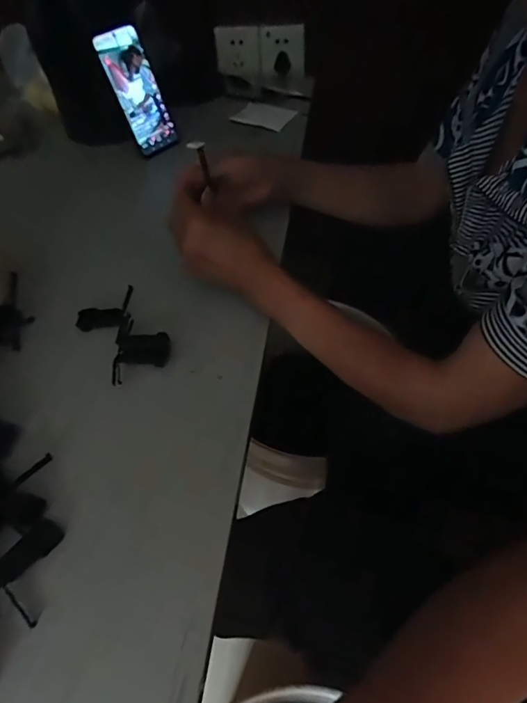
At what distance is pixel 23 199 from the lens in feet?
2.035

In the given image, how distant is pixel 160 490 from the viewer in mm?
379

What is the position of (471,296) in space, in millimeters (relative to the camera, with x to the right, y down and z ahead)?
(192, -51, 433)

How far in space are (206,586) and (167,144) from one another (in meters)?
0.642

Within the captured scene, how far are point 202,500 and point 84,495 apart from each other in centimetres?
9.2

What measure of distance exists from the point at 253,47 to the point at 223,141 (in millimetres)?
279

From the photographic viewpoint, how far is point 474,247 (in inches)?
18.16

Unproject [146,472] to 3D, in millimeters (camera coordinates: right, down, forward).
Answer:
(-97, 100, 386)

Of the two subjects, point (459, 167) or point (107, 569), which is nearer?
point (107, 569)

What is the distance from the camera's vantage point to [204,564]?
1.158 ft

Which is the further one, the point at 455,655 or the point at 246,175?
the point at 246,175

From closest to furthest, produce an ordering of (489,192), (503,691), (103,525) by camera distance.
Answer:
(503,691) < (103,525) < (489,192)

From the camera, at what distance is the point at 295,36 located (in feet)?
3.049

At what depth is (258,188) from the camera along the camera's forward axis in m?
0.559

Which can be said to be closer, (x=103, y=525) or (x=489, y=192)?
(x=103, y=525)

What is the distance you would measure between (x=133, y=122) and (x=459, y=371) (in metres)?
0.588

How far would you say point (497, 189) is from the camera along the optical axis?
0.388 m

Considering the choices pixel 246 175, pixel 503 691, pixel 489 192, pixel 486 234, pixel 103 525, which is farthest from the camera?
pixel 246 175

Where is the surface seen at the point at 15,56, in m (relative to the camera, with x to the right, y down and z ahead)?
(-0.450, -0.536, 0.848)

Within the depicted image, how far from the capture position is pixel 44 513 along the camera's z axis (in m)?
0.351

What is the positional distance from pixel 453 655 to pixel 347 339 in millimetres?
247

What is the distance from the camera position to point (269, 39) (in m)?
0.930

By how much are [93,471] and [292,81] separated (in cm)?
89.4
